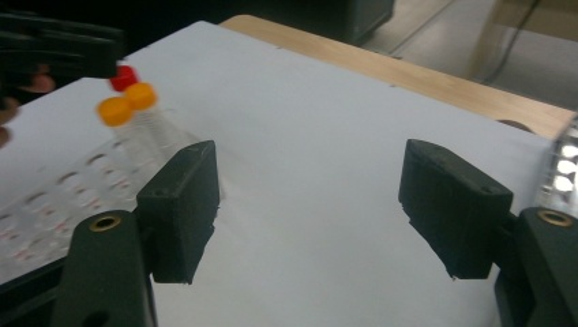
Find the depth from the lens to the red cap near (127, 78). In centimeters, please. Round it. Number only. 22
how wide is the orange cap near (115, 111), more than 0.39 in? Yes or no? Yes.
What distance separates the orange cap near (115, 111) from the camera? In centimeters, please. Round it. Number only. 20
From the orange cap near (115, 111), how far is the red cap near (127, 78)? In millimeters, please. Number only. 33
